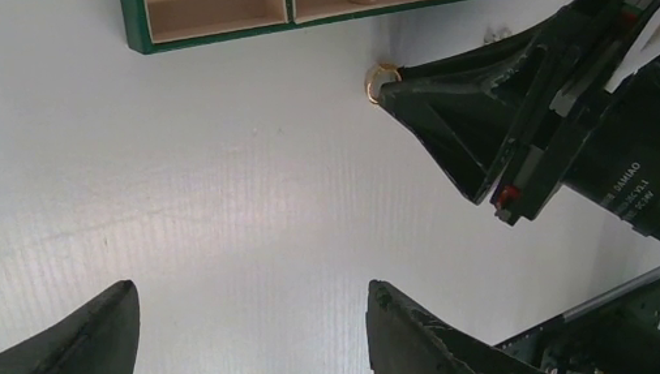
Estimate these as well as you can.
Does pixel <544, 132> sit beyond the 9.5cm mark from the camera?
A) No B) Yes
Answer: B) Yes
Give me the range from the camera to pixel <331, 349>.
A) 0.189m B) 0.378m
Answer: B) 0.378m
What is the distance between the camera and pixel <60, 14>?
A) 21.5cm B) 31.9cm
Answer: A) 21.5cm
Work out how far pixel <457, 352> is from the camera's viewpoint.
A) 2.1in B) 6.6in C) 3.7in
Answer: C) 3.7in
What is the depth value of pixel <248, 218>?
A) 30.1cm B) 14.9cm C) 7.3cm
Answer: A) 30.1cm
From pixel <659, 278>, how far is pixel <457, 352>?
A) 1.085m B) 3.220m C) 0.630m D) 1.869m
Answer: C) 0.630m
